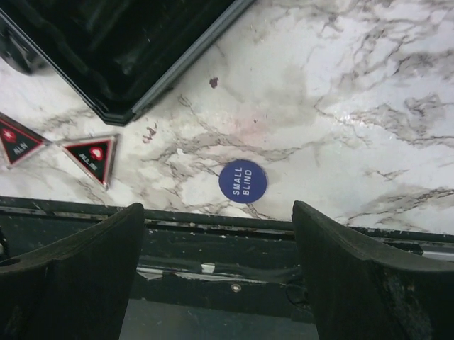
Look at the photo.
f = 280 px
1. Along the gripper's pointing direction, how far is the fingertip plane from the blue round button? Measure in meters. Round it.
About 0.09 metres along the axis.
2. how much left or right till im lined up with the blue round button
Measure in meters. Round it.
0.02 metres right, approximately.
